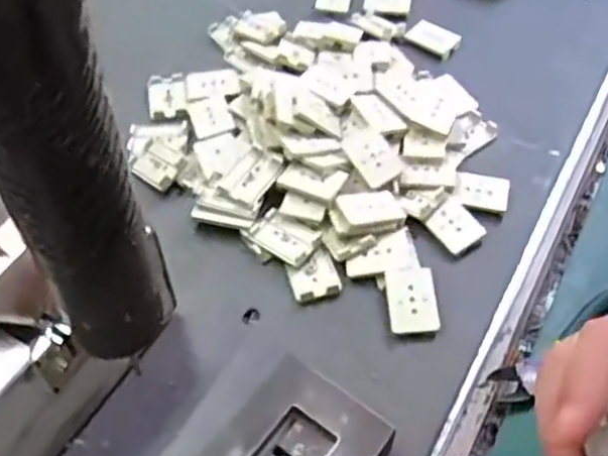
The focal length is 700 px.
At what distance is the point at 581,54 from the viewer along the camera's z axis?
0.521m

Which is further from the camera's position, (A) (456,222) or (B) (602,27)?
(B) (602,27)

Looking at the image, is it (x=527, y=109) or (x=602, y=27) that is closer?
(x=527, y=109)

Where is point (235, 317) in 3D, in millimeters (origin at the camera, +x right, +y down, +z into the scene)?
(-38, 49, 396)

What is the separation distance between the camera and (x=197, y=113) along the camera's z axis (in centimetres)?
48.1

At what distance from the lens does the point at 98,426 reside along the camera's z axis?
36.0cm

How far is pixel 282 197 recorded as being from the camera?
44.0cm

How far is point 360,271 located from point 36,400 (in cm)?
18.2

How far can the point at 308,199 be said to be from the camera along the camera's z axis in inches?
16.47

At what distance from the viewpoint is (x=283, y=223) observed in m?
0.421

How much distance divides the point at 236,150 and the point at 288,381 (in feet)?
0.539

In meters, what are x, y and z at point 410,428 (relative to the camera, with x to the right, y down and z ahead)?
(0.055, 0.101, 0.355)

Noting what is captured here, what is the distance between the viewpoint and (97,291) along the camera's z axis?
23.1 cm

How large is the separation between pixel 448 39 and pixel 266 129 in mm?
176

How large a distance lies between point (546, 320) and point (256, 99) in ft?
0.774

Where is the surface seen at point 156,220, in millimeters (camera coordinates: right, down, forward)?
(-88, -5, 429)

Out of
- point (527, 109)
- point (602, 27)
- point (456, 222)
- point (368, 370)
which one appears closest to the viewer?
point (368, 370)

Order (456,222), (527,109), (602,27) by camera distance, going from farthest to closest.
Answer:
(602,27)
(527,109)
(456,222)

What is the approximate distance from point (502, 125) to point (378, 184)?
0.367 ft

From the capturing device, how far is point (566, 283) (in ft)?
1.468

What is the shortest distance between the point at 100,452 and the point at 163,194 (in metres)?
0.160

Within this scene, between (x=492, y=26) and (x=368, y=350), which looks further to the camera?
(x=492, y=26)

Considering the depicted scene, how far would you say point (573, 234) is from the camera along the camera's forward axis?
485 mm
